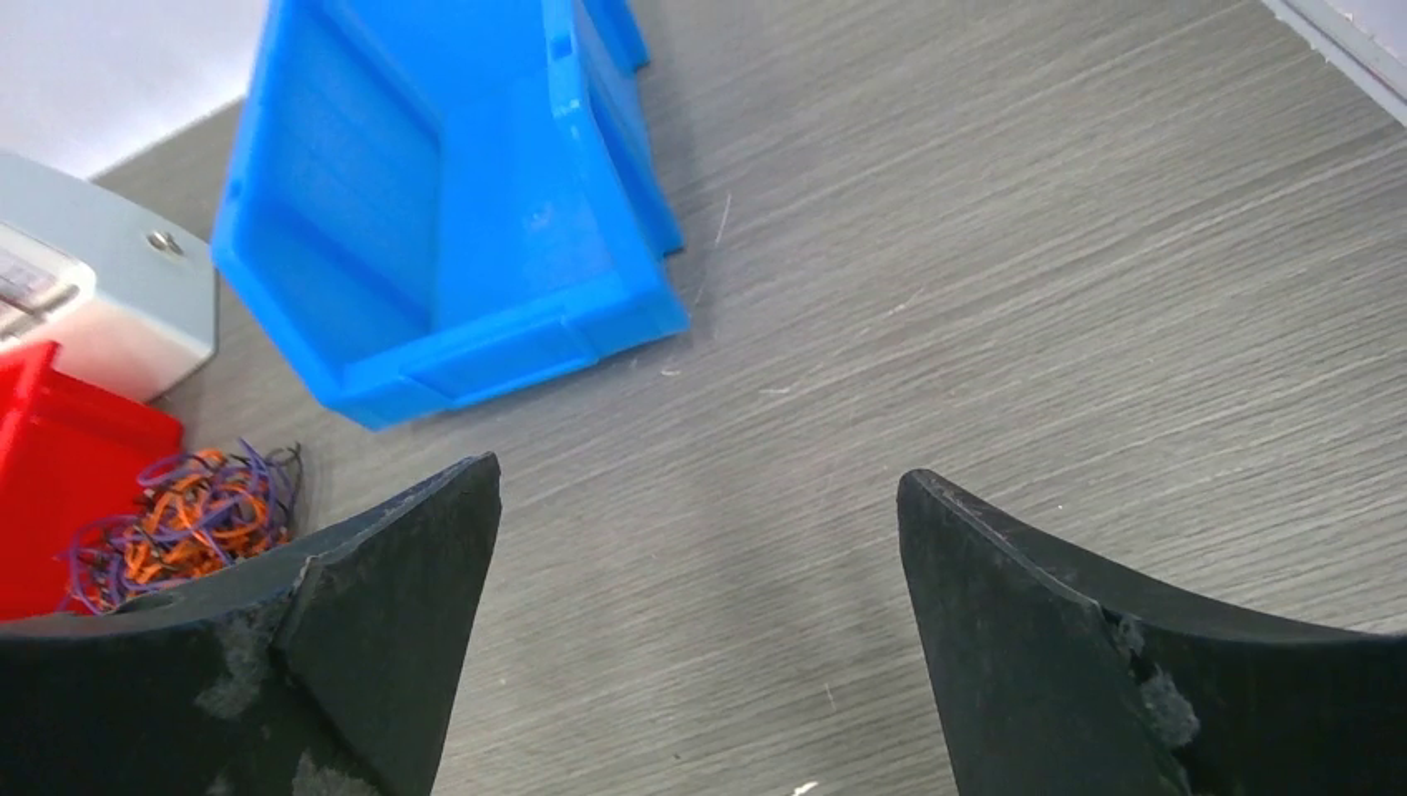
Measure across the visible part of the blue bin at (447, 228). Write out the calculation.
Real size ≈ 17.5 cm
Edges: (219, 214), (672, 214)
Apparent size = 672 - 219 = 453 px
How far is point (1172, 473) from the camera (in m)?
0.229
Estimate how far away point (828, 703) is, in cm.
23.4
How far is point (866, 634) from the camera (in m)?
0.239
